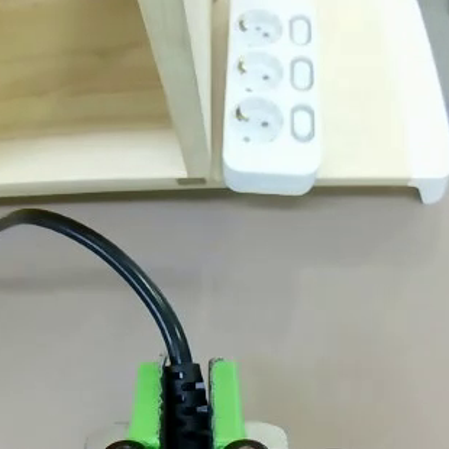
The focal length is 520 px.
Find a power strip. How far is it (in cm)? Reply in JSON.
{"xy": [273, 149], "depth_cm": 35.2}
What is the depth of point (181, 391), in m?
0.13
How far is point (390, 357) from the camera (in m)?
0.40
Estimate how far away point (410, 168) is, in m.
0.38
